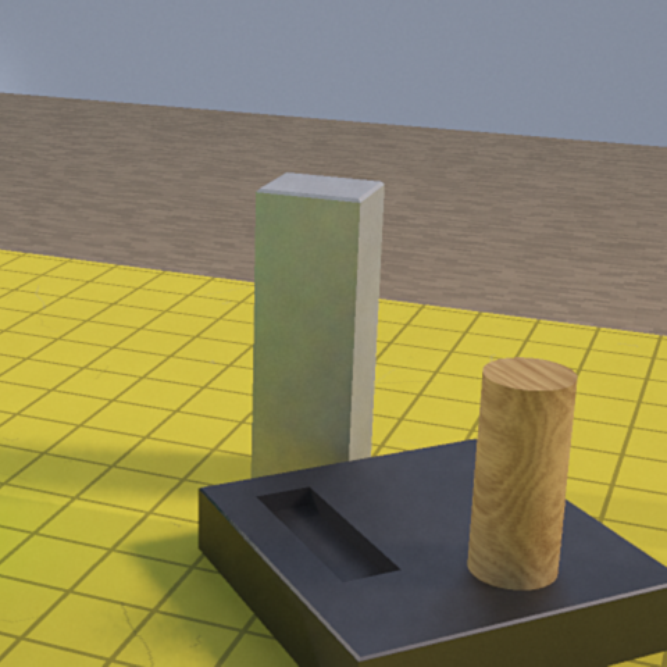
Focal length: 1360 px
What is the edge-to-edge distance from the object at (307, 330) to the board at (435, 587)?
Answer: 0.007 m
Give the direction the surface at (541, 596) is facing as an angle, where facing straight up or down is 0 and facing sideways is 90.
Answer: 0°
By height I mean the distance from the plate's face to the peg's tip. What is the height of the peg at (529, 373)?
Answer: 0.046 m
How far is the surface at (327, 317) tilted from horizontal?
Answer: 90°
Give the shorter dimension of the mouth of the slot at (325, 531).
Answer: 0.015 m
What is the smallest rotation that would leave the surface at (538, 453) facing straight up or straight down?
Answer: 90°
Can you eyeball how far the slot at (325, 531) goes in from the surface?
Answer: 0.005 m
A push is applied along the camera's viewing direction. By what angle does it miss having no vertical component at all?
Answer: 19°
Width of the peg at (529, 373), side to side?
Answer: 0.020 m
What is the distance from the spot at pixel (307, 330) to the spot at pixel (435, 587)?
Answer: 0.087 m
